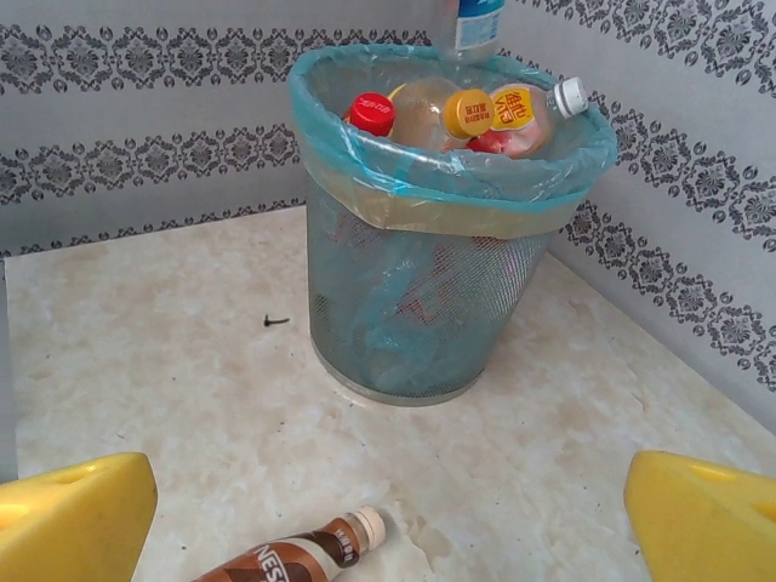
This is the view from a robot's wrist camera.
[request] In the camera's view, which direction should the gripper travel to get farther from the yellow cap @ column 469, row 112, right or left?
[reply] left
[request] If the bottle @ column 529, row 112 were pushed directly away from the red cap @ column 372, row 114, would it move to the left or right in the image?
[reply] right
